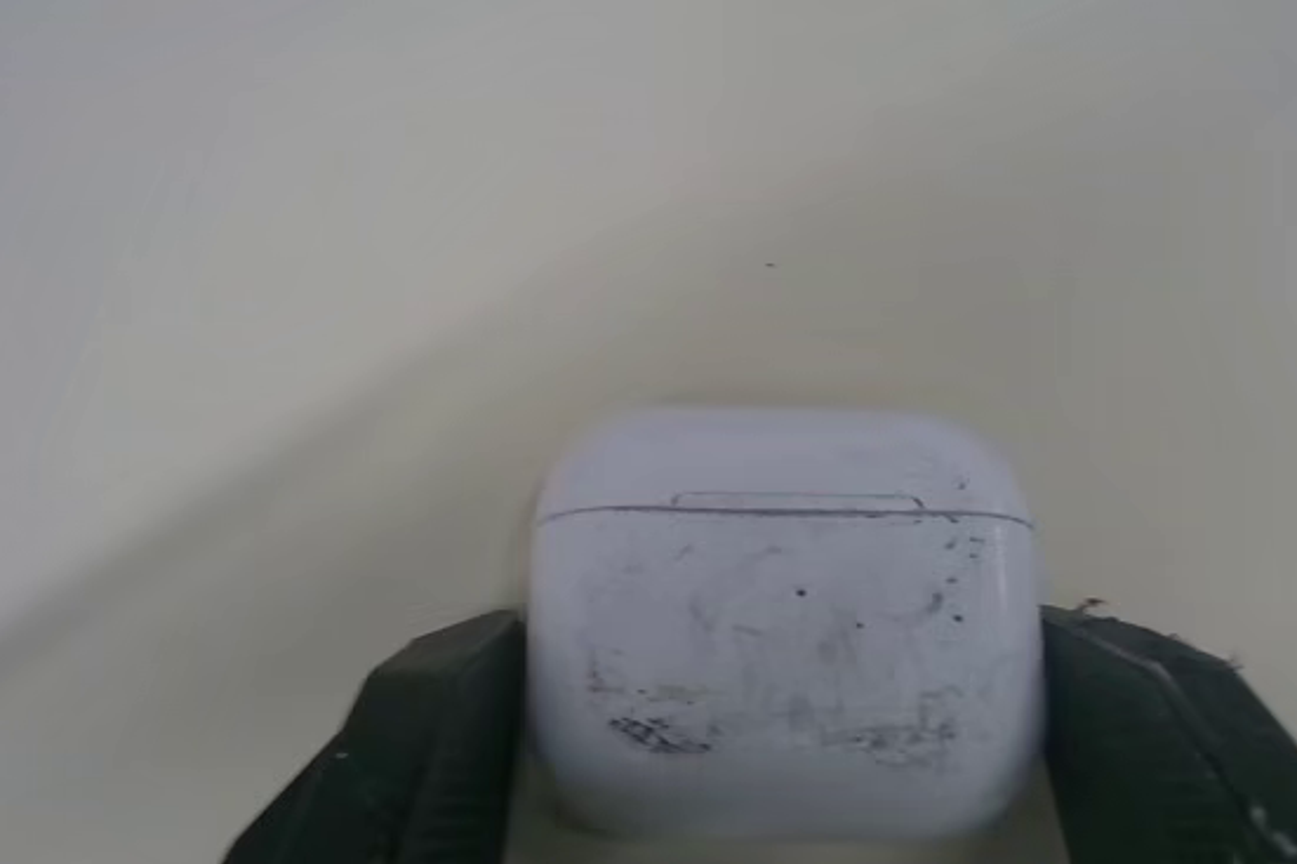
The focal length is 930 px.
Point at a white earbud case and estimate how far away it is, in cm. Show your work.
Pixel: (787, 636)
Opposite edges: (528, 623), (1039, 623)
Apparent span = 1039 - 528 = 511 px
Actual span ≈ 4.8 cm
Depth = focal length · actual span / apparent span = 930 · 4.8 / 511 = 8.7 cm
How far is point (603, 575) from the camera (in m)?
0.084
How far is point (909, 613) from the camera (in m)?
0.083
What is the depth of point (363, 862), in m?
0.061
